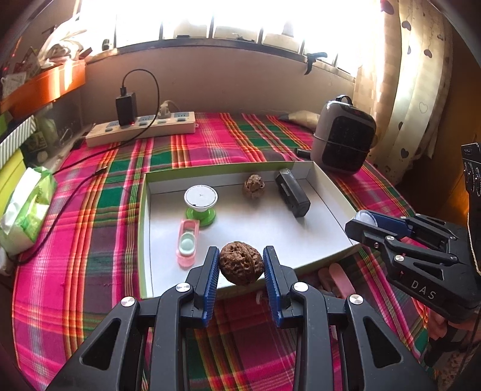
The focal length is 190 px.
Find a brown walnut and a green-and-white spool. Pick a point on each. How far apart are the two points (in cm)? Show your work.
Brown walnut: pixel (254, 186), depth ≈ 21.9 cm
Green-and-white spool: pixel (200, 204), depth ≈ 17.7 cm
Difference across the image ≈ 5.9 cm
Depth difference = 21.9 − 17.7 = 4.2 cm
Total distance = √(difference across the image² + depth difference²) = √(5.9² + 4.2²) = 7.2 cm
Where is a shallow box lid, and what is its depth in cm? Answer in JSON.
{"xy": [325, 186], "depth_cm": 24.9}
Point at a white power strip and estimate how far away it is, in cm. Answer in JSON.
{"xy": [141, 128], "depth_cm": 31.0}
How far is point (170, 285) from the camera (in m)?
0.146
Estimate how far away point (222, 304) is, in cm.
14.4
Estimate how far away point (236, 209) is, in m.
0.221
